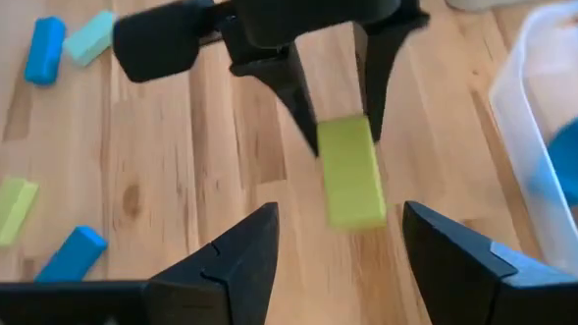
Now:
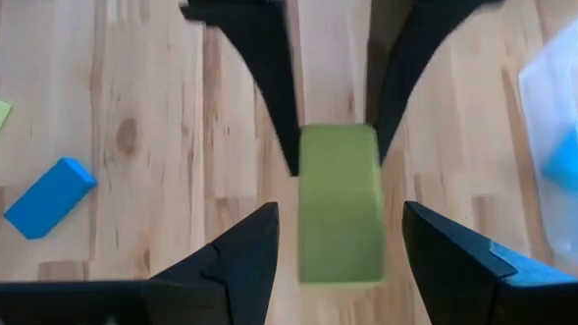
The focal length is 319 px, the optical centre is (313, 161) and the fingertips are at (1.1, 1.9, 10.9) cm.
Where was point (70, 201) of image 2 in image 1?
[85, 264]
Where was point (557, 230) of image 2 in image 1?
[551, 245]
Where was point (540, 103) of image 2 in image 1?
[510, 119]
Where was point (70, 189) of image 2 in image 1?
[85, 252]
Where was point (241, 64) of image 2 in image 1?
[227, 122]
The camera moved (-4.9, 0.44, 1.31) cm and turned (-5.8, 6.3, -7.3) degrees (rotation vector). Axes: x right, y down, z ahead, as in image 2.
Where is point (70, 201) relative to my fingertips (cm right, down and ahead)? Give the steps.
Match in image 1: (85, 264)
Lens distortion: small
Corrected for the turn = (85, 264) rotated by (5.8, -6.3, 7.3) degrees = (23, 203)
Shift in x = 23 − 70 = -47 px
Pixels from centre = 23 − 313 = -290 px
Depth = (focal length × move right − pixels from centre × move ahead) ÷ shift = (319 × (-4.9) − (-290) × 1.31) ÷ (-47) = (-1563.1 − (-379.9)) ÷ (-47) = -1183.2 ÷ (-47) = 25.2 cm
Right of the camera ≈ -19.5 cm
Down from the camera ≈ 3.2 cm
From the fingertips = (right, down, depth) − fingertips = (-19.5, 3.2, 25.2) − (1.1, 1.9, 10.9) = (-20.6, 1.3, 14.3) cm
Between the fingers? no
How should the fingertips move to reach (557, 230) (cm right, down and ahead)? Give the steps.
Match in image 1: (551, 245)
Lens distortion: small
Corrected for the turn = (551, 245) rotated by (5.8, -6.3, 7.3) degrees = (486, 231)
Shift in x = 486 − 557 = -71 px
Pixels from centre = 486 − 313 = 173 px
Depth = (focal length × move right − pixels from centre × move ahead) ÷ shift = (319 × (-4.9) − 173 × 1.31) ÷ (-71) = (-1563.1 − 226.63) ÷ (-71) = -1789.73 ÷ (-71) = 25.2 cm
Right of the camera ≈ 19.6 cm
Down from the camera ≈ 5.5 cm
From the fingertips = (right, down, depth) − fingertips = (19.6, 5.5, 25.2) − (1.1, 1.9, 10.9) = (18.5, 3.6, 14.3) cm
Between the fingers? no
